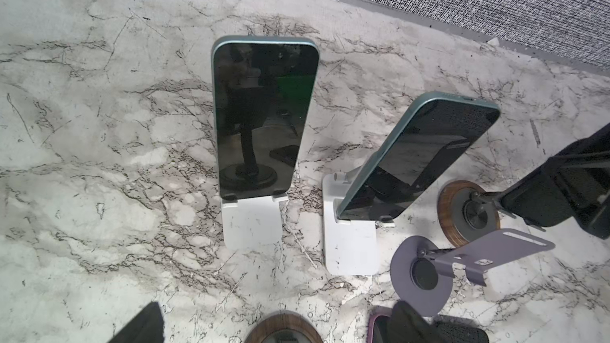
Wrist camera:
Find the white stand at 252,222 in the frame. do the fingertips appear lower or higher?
lower
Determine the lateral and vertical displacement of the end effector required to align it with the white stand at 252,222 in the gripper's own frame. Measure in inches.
left: 0.9, then down: 4.0
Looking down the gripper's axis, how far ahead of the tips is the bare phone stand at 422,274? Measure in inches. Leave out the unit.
6.6
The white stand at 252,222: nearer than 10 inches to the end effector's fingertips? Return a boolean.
true
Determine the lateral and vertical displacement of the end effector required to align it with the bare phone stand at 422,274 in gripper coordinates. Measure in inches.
right: 7.1, then down: 6.7
